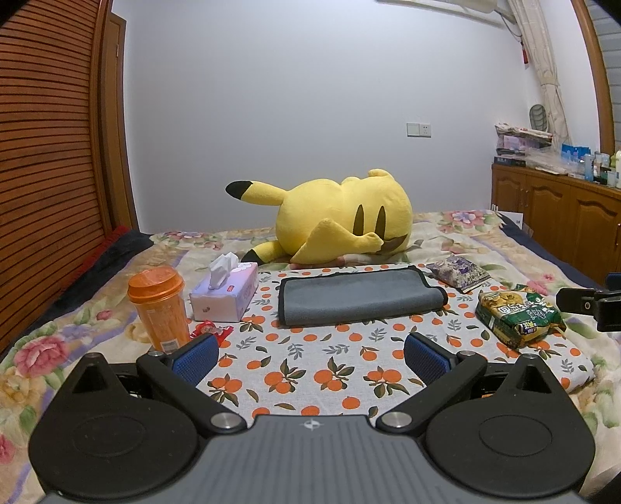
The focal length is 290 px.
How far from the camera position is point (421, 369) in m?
0.12

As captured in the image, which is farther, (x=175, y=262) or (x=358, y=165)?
(x=358, y=165)

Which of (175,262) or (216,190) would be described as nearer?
(175,262)

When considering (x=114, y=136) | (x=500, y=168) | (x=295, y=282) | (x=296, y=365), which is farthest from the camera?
(x=500, y=168)

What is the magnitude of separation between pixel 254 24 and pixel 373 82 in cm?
87.2

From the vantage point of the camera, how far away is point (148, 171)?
5.465ft

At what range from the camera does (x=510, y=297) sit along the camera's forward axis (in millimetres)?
421

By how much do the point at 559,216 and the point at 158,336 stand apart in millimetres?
1749

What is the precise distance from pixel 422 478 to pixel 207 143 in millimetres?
1921

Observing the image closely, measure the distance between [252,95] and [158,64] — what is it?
755 mm

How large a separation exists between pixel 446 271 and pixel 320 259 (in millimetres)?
308

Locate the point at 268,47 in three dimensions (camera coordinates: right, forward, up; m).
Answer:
(-0.280, 1.405, 1.384)

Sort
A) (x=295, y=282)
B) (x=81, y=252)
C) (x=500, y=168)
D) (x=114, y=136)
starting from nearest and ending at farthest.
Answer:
(x=295, y=282) < (x=81, y=252) < (x=114, y=136) < (x=500, y=168)

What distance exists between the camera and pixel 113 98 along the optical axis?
1314 millimetres

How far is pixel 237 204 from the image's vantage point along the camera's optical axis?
178.8 centimetres

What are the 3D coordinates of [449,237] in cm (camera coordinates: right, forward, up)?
(46.5, 90.9, 10.7)

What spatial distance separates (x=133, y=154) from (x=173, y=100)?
47.0cm

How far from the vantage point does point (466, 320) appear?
0.44m

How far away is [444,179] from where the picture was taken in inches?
68.70

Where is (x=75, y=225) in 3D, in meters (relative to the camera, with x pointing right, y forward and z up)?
(-0.705, 0.634, 0.129)

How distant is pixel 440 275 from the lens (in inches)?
23.20

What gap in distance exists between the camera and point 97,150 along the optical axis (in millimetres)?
703

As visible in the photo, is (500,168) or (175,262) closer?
(175,262)
